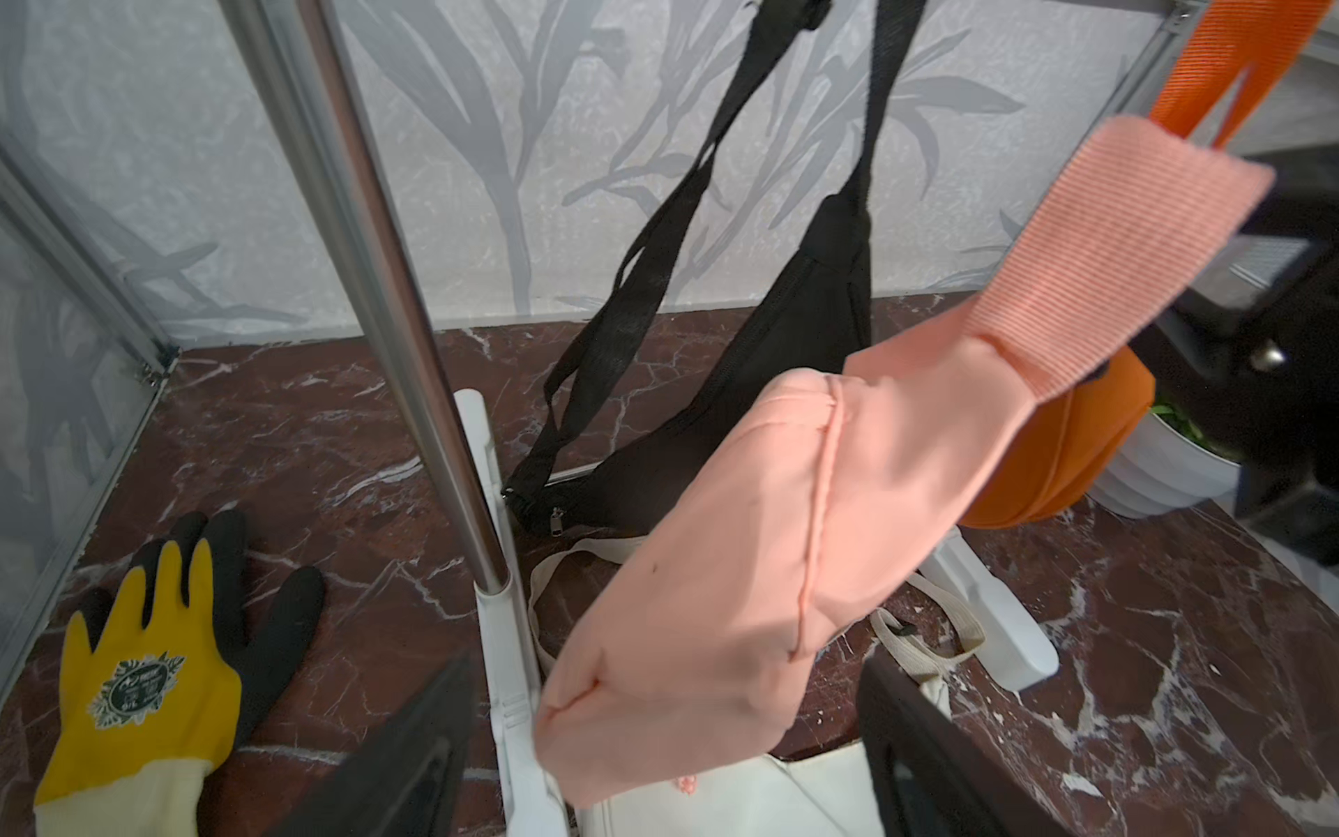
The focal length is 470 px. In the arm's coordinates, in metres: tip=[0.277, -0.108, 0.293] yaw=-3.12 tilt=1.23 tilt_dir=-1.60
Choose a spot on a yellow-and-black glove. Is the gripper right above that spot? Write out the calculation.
Yellow-and-black glove: pixel (169, 690)
Going straight down, the gripper lands at: (639, 742)
Error right in the picture ≈ -0.273 m
Error up in the picture ≈ 0.054 m
Picture right, in the arm's axes = (cos(yaw), sin(yaw)) = (cos(-3.12), sin(-3.12)) = (-1.000, -0.022)
Picture up, in the arm's axes = (-sin(yaw), cos(yaw)) = (0.022, -1.000)
Move = error right × picture right + error up × picture up = -0.273 × (-1.000, -0.022) + 0.054 × (0.022, -1.000) = (0.274, -0.048) m
Target = tip + move = (0.277, -0.108) + (0.274, -0.048) = (0.551, -0.156) m
Length of the move = √(0.274² + (-0.048)²) = 0.278 m
Lined up (within 0.02 m)? 0.278 ≥ 0.02, so no
